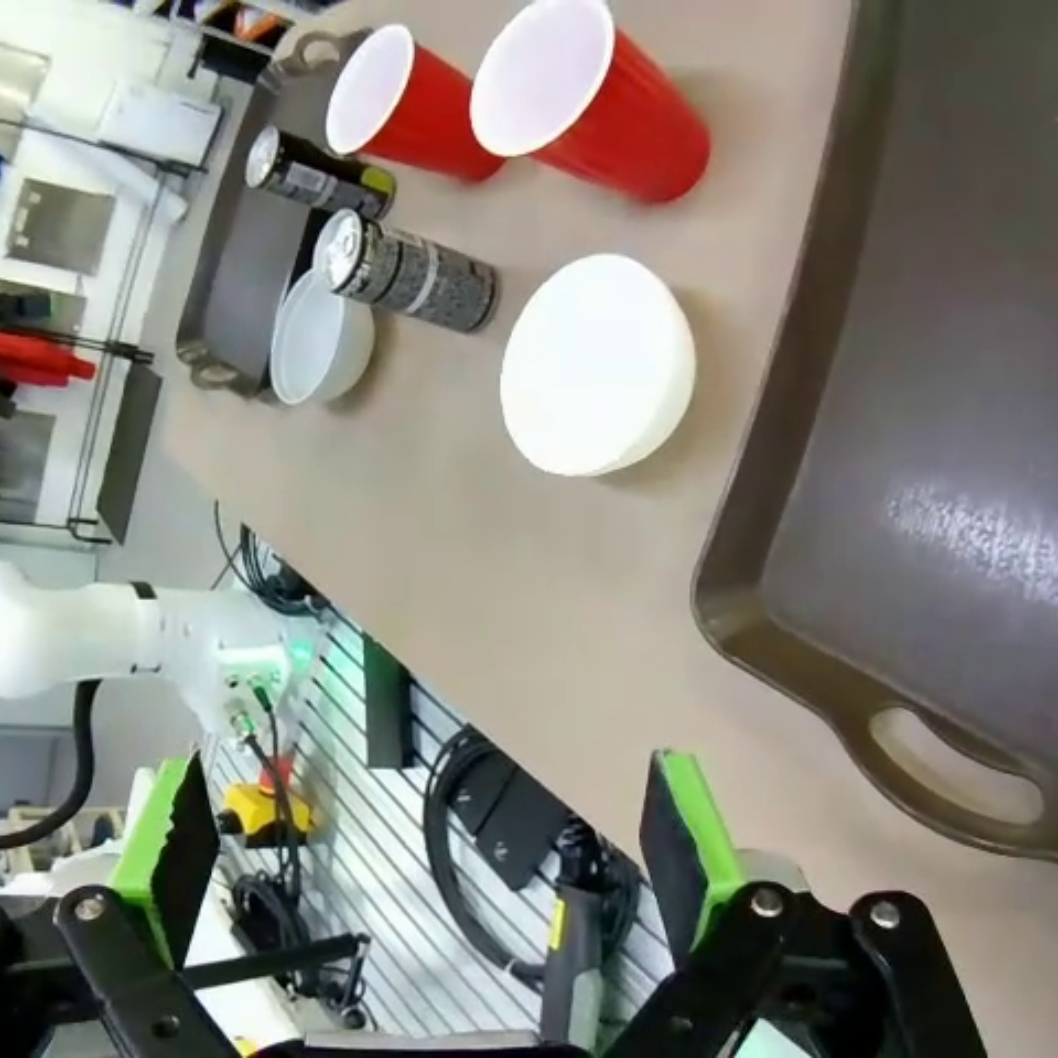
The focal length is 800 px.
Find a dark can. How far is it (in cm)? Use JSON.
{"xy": [393, 270], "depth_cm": 45.8}
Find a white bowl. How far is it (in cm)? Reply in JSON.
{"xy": [325, 331], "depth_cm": 62.7}
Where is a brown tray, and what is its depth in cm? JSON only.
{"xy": [907, 556], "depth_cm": 28.7}
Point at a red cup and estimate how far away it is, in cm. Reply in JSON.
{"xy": [397, 109], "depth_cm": 44.5}
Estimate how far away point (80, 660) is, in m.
0.806
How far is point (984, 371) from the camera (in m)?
0.262
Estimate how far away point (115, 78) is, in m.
3.543
